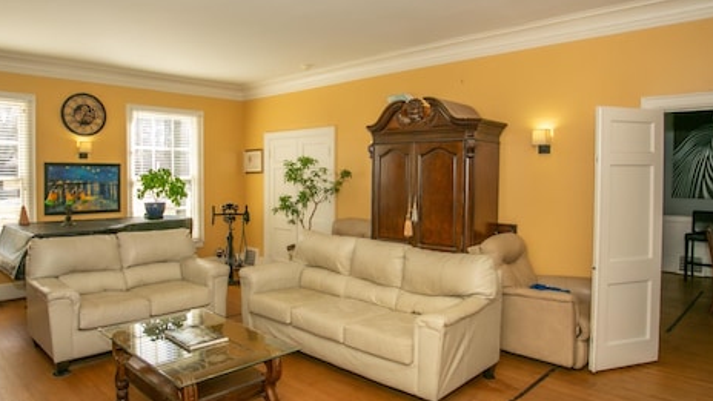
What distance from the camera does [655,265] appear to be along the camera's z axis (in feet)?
13.5

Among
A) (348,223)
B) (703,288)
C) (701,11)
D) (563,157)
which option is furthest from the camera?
(703,288)

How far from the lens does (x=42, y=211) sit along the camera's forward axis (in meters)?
5.72

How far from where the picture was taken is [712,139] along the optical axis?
7.71m

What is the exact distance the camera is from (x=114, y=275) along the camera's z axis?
4.31 m

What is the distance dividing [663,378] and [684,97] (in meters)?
2.17

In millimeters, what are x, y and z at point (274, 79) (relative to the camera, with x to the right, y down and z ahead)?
(-1231, -1808, 6957)

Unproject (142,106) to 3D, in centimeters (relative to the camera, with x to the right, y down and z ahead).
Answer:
(-302, -132, 649)

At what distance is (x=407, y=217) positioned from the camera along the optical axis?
479cm

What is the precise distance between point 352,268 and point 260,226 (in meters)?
3.46

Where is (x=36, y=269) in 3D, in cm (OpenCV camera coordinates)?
(-273, 59, 395)

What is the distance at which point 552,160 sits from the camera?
15.1 ft

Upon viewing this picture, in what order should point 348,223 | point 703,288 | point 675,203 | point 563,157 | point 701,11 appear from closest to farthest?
1. point 701,11
2. point 563,157
3. point 348,223
4. point 703,288
5. point 675,203

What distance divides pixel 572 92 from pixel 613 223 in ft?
4.22

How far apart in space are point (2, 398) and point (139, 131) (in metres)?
4.18

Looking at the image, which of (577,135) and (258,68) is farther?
(258,68)

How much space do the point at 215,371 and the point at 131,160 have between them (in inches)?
185

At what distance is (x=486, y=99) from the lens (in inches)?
195

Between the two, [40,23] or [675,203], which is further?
[675,203]

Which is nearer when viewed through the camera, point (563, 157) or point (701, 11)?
point (701, 11)

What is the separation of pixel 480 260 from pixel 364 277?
1.04 meters

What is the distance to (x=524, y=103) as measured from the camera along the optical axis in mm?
4719

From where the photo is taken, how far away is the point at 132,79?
6357mm
